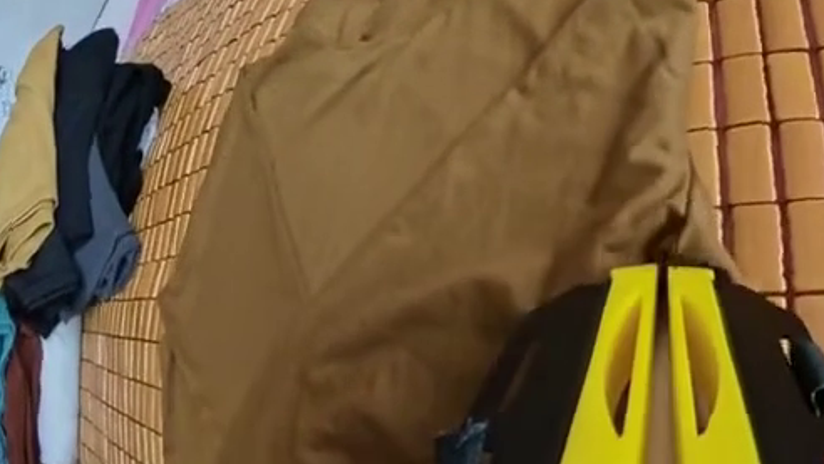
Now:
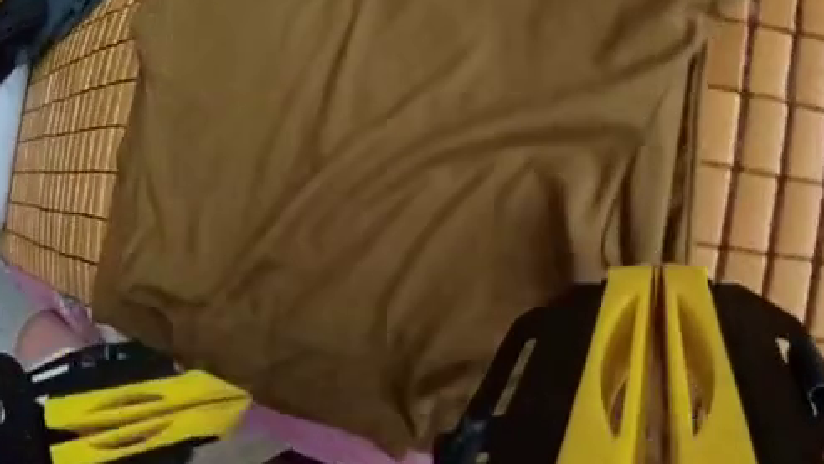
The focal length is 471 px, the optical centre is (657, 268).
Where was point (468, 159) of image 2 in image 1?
out of view
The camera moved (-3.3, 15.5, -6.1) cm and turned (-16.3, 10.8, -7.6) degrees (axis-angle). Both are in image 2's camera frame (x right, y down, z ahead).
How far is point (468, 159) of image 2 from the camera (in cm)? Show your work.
Match in image 1: out of view, so can't triangulate
Estimated depth ~ 24.6 cm
